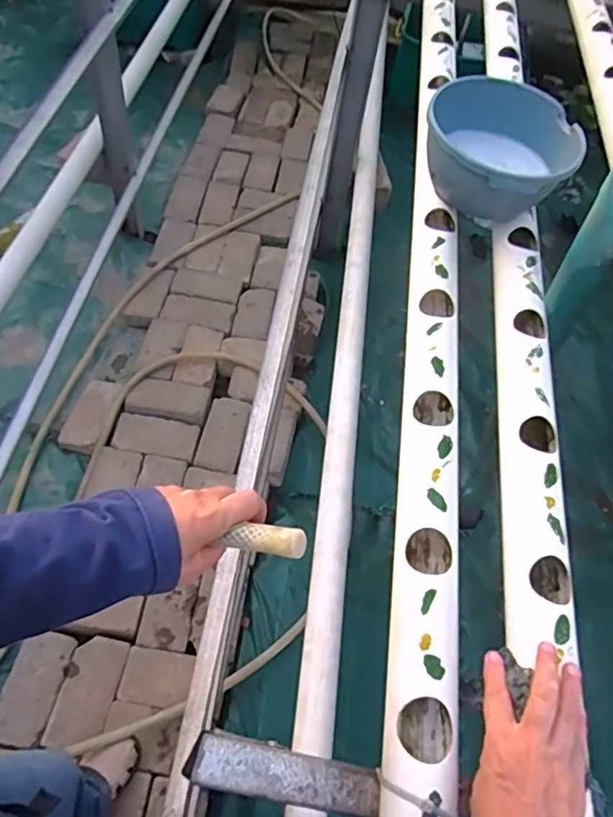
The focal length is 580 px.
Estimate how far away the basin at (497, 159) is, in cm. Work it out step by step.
Edges: (426, 147), (587, 147)
True size ≈ 21.1 cm
Size in the image = 587 − 426 = 161 px
Distance from the camera = focal length × true size / size in the image = 580 × 21.1 / 161 = 76.0 cm
